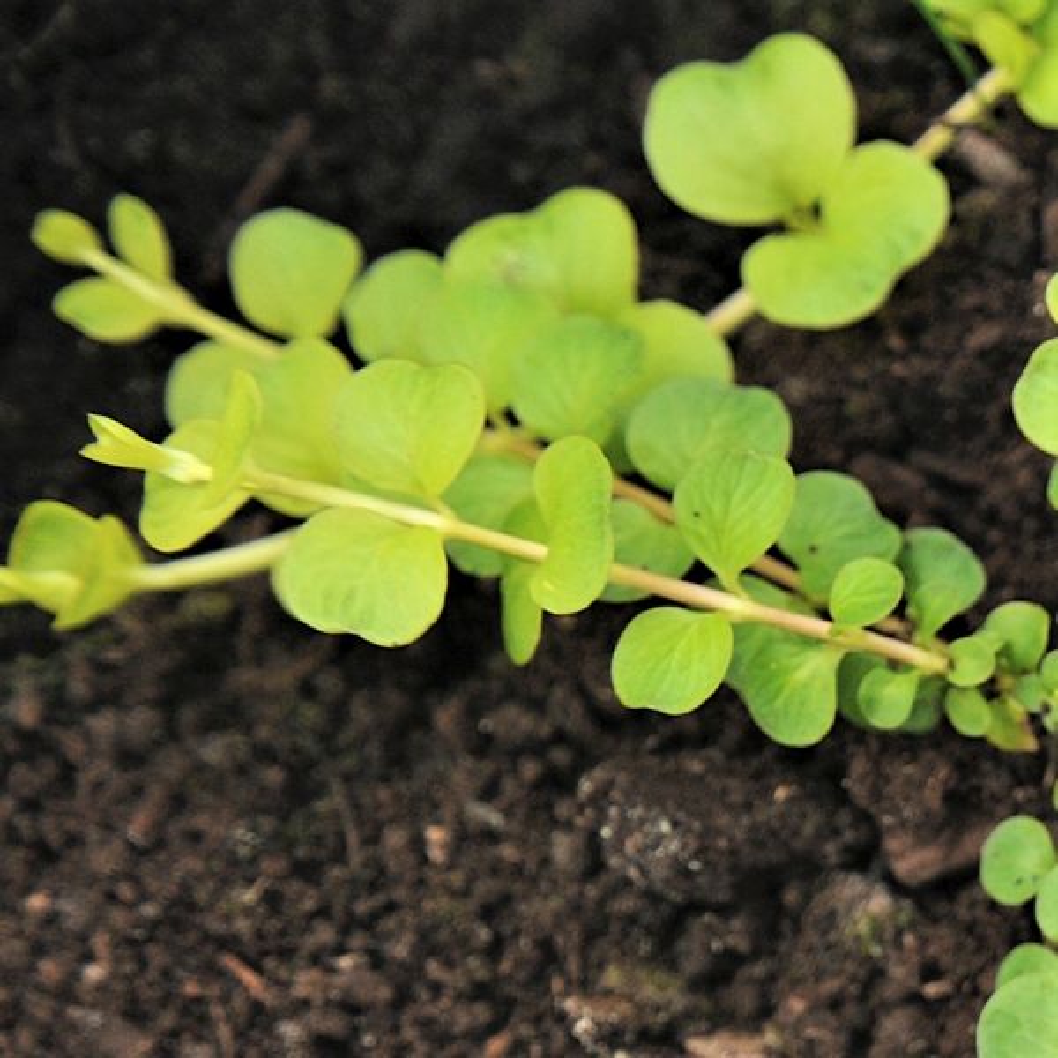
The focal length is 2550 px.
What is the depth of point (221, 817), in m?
0.244
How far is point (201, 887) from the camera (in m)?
0.242
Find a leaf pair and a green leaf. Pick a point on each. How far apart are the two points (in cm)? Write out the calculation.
Leaf pair: pixel (796, 178), depth ~ 24.4 cm
Green leaf: pixel (752, 131), depth ~ 24.3 cm
Offset in the image plane ~ 0.6 cm
Depth offset = 24.4 - 24.3 = 0.1 cm
Straight-line distance = sqrt(offset in the image plane**2 + depth offset**2) = sqrt(0.6**2 + 0.1**2) = 0.6 cm
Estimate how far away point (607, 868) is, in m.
0.237
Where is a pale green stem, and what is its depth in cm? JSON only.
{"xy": [616, 572], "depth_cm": 21.8}
